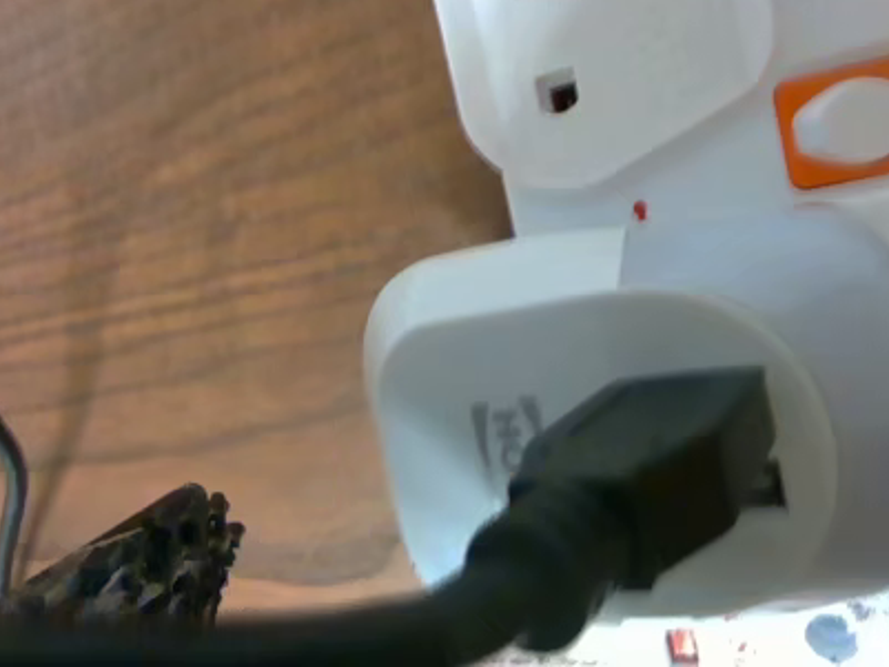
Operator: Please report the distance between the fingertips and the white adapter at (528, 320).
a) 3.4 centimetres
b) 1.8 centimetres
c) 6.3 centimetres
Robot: a
